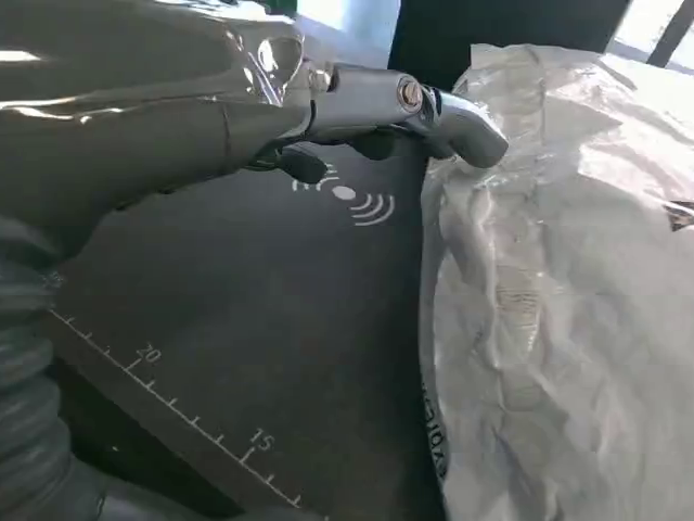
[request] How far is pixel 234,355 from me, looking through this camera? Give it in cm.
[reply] roughly 16.2 centimeters
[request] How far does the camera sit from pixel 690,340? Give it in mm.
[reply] roughly 93 millimeters
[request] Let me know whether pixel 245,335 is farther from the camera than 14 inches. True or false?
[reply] false
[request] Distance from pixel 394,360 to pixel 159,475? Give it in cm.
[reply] roughly 8.1 centimeters
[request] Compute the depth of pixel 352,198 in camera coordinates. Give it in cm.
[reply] roughly 24.1 centimeters
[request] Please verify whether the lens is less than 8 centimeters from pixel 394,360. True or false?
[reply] false
